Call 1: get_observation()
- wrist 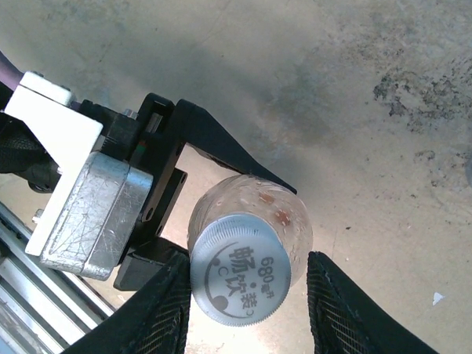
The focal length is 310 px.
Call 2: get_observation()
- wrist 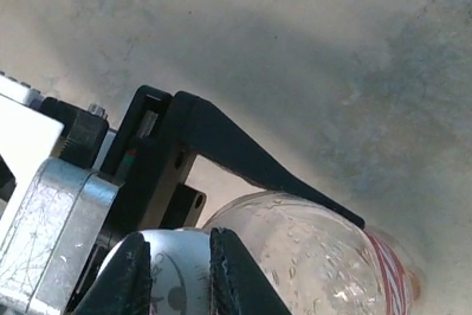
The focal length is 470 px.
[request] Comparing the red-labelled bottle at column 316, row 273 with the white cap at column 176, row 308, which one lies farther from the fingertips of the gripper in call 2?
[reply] The red-labelled bottle
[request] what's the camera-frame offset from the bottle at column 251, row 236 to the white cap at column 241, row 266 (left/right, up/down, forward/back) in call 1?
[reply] Left by 0.3 centimeters, then down by 0.9 centimeters, then forward by 0.1 centimeters
